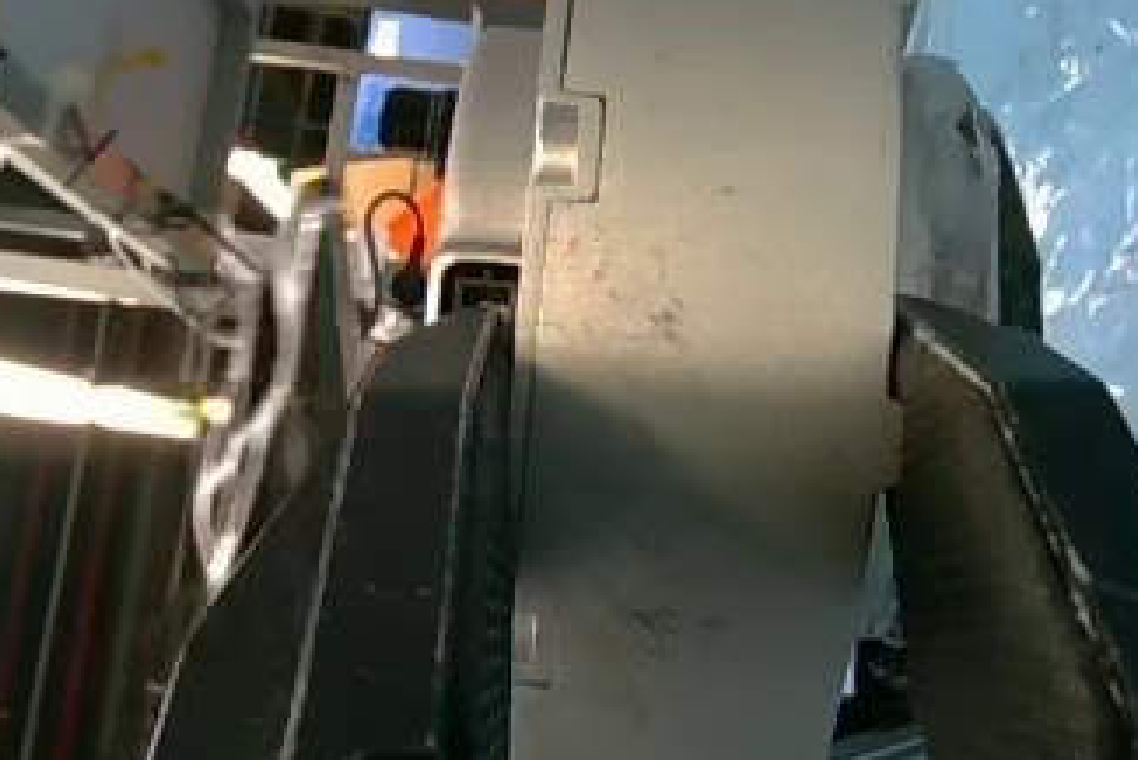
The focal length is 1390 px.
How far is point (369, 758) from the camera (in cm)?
6.0
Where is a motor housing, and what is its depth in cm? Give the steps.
Pixel: (702, 323)
Edges: (518, 338), (886, 350)
Span in the image = √((886 - 518)² + (350 - 338)²) = 368 px
True span ≈ 2.4 cm
Depth = focal length × true span / span in the image = 1390 × 2.4 / 368 = 9.1 cm
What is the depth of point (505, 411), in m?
0.09
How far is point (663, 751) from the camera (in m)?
0.09
